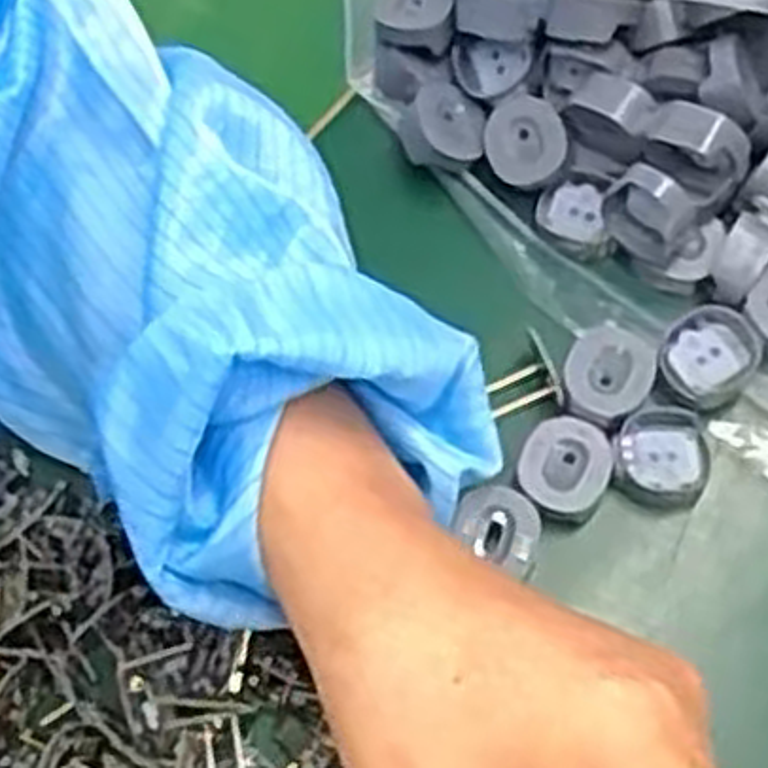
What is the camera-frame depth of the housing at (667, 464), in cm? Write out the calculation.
Opposite edges: (661, 405), (661, 509)
True size across the view ≈ 3.0 cm
Apparent size = 509 - 405 = 104 px
Focal length ≈ 1330 px
Depth = focal length × true size / apparent size = 1330 × 3.0 / 104 = 38.4 cm
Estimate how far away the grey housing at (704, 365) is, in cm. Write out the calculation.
Opposite edges: (738, 311), (678, 401)
True size across the view ≈ 3.2 cm
Apparent size = √((738 - 678)² + (401 - 311)²) = 108 px
Depth = focal length × true size / apparent size = 1330 × 3.2 / 108 = 39.4 cm
